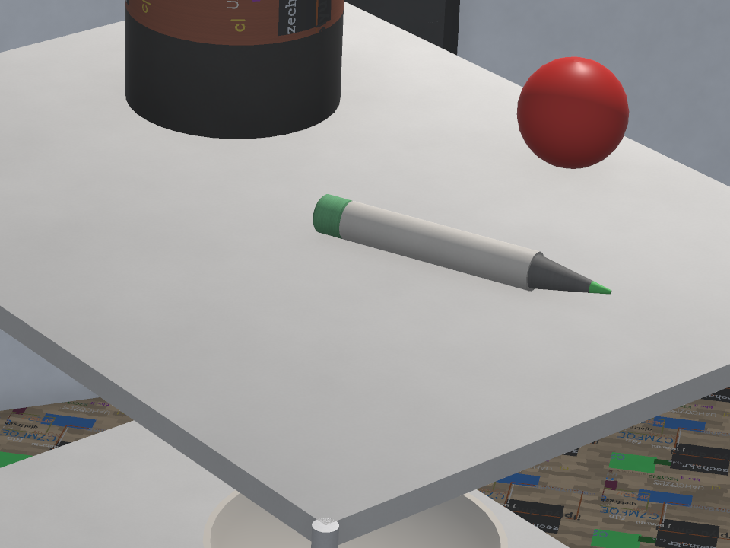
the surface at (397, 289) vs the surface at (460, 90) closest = The surface at (397, 289)
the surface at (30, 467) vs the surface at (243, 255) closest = The surface at (243, 255)
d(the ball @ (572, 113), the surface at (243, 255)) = 14.5 cm
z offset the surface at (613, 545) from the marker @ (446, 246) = 258.0 cm
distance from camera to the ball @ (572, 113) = 113.3 cm
